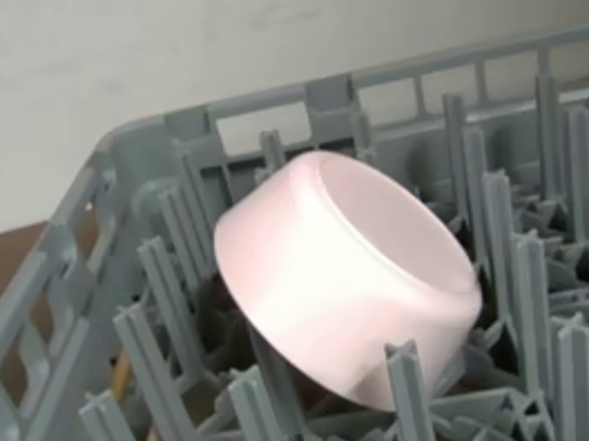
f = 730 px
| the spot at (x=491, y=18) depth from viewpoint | 61.4 cm |
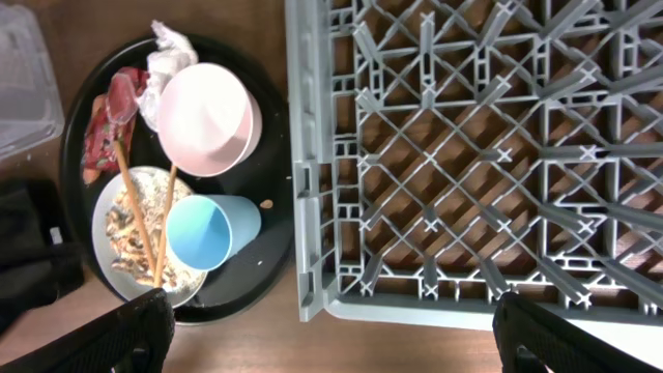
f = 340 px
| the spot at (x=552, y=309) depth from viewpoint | 32.7 cm |
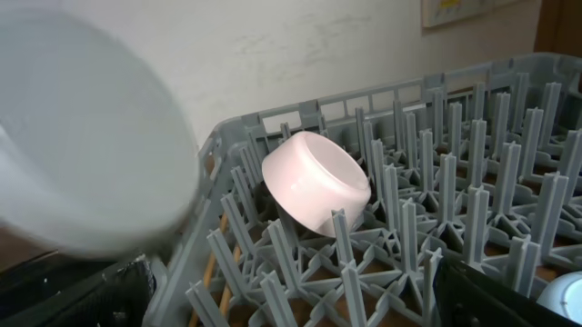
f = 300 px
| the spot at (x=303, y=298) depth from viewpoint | 27.2 cm |
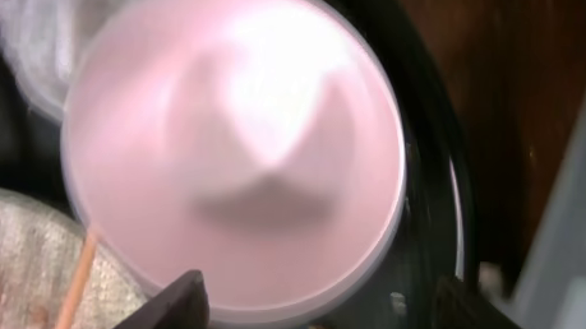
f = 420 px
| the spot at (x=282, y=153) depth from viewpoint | 19.2 cm |
